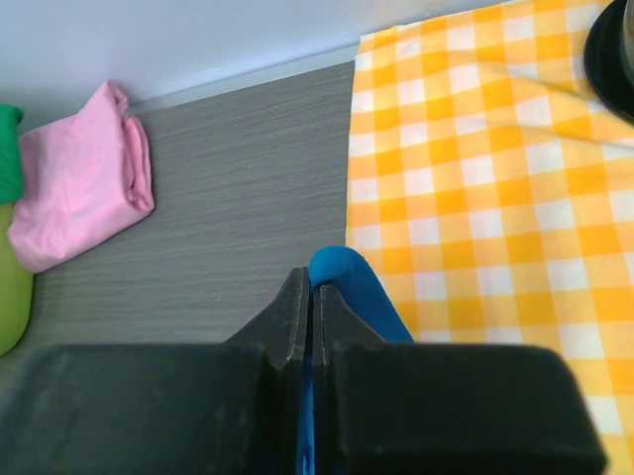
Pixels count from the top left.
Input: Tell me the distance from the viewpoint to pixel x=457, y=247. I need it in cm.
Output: ~33.4 cm
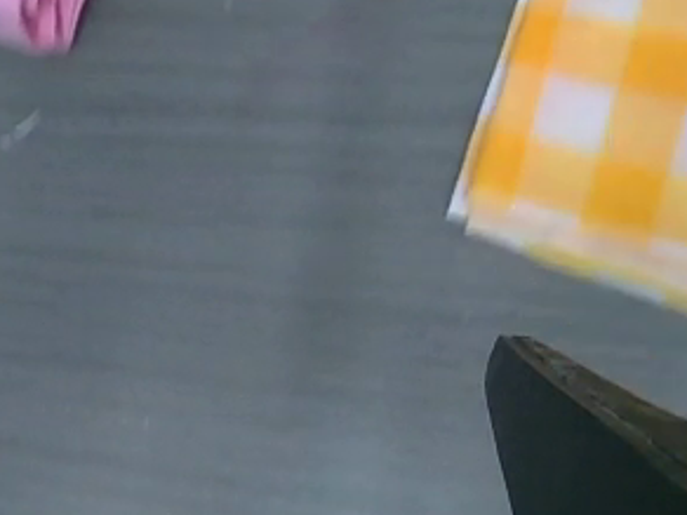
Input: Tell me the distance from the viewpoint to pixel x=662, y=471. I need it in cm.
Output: ~9.4 cm
